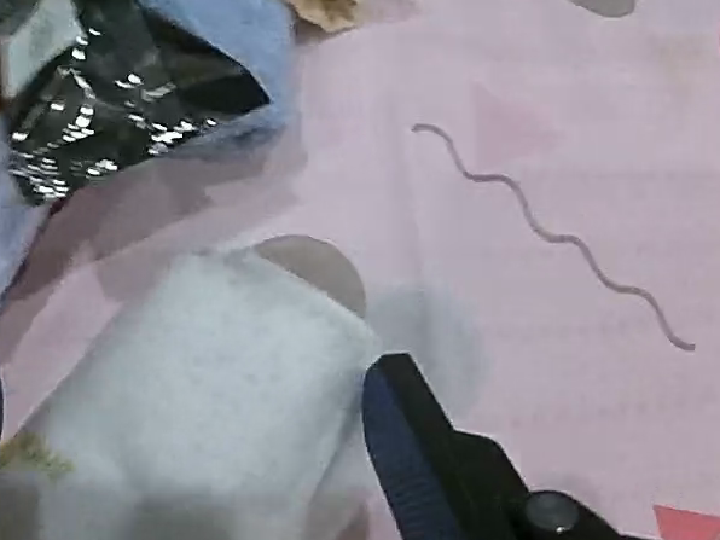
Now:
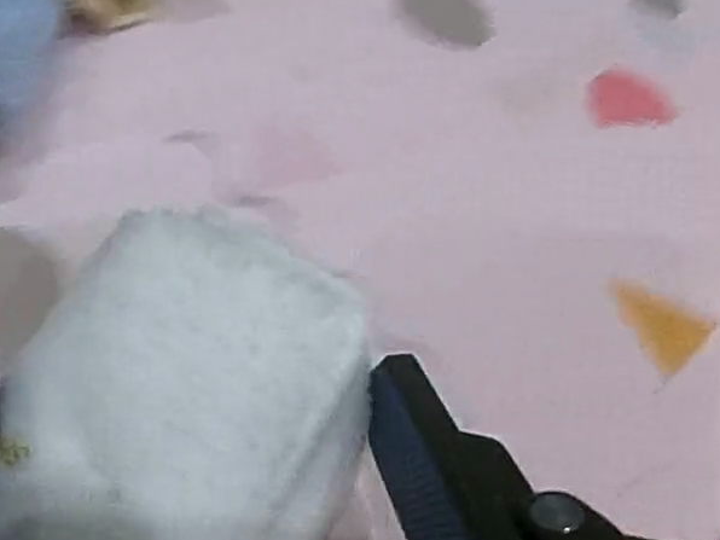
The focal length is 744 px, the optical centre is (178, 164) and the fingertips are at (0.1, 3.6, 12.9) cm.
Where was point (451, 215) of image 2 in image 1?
[639, 170]
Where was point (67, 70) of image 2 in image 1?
[300, 79]
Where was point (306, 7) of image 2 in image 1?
out of view
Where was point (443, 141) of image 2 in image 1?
[621, 104]
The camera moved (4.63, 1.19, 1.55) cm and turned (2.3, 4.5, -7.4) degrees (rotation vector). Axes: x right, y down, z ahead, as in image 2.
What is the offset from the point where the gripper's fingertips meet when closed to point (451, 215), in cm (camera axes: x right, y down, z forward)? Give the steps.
Same point in image 1: (639, 170)
Lens distortion: too large to triangulate
Depth by eye ≈ 16.7 cm
Right of the camera ≈ 6.4 cm
Down from the camera ≈ 1.2 cm
From the fingertips = (right, down, depth) - fingertips = (6.4, 1.2, 16.7) - (0.1, 3.6, 12.9) = (6.3, -2.4, 3.8) cm
Is that point where the fingertips would close? no
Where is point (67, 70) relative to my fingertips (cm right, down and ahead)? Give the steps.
Same point in image 1: (300, 79)
Lens distortion: small
Without the rotation = (300, 79) rotated by (-2.3, -4.5, 7.4) degrees = (248, 122)
Shift in x = 248 - 67 = 181 px
Pixels from centre = 248 - 178 = 70 px
Depth = (focal length × move right - pixels from centre × move ahead) / shift = (744 × 4.63 - 70 × 1.55) / 181 = (3444.72 - 108.5) / 181 = 3336.22 / 181 = 18.4 cm
Right of the camera = (x - centre x) × depth / focal length = (67 - 178) × 18.4 / 744 = -2.7 cm
Down from the camera = (y - centre y) × depth / focal length = (70 - 164) × 18.4 / 744 = -2.3 cm
From the fingertips = (right, down, depth) - fingertips = (-2.7, -2.3, 18.4) - (0.1, 3.6, 12.9) = (-2.8, -5.9, 5.5) cm
Is that point where the fingertips would close? no
